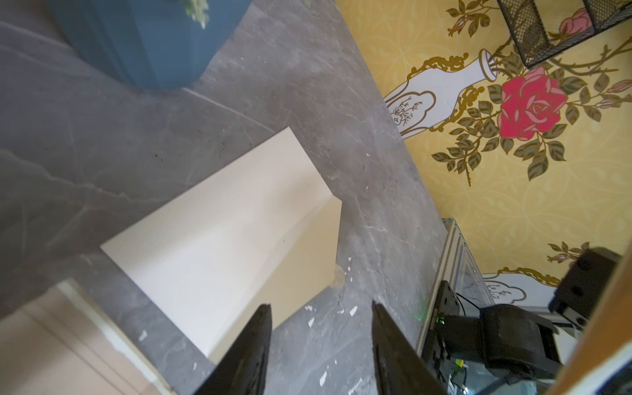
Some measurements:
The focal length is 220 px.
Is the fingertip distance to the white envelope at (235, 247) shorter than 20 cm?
yes
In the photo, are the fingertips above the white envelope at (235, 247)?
no
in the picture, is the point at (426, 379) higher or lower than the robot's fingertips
lower
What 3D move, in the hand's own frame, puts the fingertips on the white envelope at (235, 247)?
left 7.9 cm, then down 5.4 cm, then forward 10.5 cm
